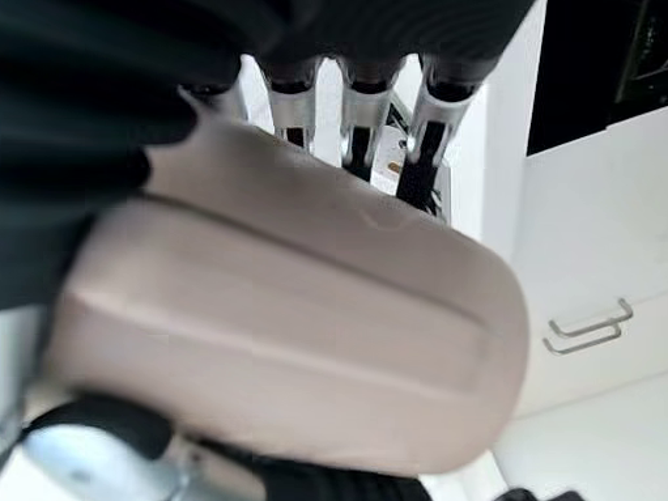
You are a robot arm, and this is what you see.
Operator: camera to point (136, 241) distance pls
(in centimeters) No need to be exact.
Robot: Roughly 7cm.
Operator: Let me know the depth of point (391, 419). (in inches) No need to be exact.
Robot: I'd say 4in.
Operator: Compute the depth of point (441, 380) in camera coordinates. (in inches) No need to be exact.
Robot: Estimated at 4in.
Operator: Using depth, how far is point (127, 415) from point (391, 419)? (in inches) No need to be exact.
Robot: My estimate is 2in.
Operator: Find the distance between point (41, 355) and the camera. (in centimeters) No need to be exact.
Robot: Roughly 7cm from the viewpoint.
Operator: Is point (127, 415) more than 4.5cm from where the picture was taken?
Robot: Yes.
